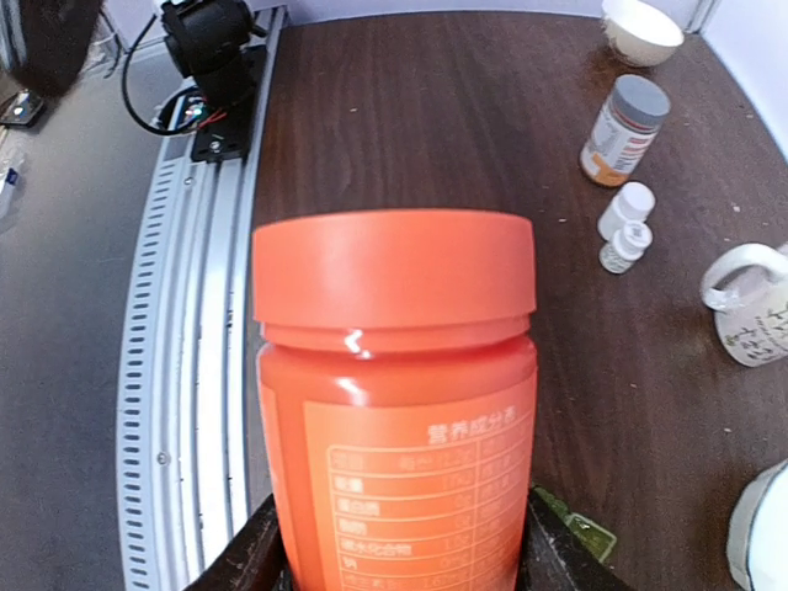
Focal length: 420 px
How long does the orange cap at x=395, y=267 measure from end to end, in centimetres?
I make the orange cap at x=395, y=267 about 4.2 cm.
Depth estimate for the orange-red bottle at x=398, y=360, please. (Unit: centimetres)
Around 5.1 cm.
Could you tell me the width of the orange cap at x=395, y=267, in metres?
About 0.014 m.
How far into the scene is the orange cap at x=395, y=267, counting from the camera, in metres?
Around 0.050 m.
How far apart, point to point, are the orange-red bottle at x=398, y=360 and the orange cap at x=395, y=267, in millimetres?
It's about 11 mm.
